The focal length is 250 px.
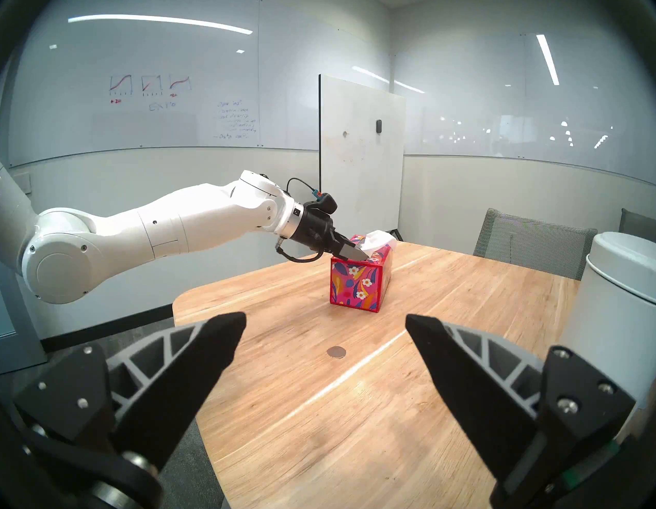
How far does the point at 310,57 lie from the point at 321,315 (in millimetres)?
2338

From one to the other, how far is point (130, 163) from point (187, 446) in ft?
5.252

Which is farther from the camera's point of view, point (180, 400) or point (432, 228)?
point (432, 228)

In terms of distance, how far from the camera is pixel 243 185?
0.433m

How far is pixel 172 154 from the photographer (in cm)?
152.7

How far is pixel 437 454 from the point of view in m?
0.271

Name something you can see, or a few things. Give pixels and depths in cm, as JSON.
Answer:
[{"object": "spill", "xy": [337, 352], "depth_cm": 45.9}]

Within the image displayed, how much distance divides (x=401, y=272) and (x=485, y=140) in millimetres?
2279

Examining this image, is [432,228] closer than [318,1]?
No

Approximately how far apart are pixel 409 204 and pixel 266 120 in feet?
6.284

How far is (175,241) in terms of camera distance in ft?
1.182

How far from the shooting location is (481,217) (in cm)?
247.2

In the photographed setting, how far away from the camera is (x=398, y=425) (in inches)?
12.44

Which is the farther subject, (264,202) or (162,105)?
(162,105)

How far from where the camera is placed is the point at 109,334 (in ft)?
5.062

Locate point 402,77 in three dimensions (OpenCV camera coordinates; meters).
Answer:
(0.872, -2.059, 2.669)

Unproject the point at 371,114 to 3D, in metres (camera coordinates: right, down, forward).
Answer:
(0.416, -1.332, 2.275)

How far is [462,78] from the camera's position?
7.297 ft
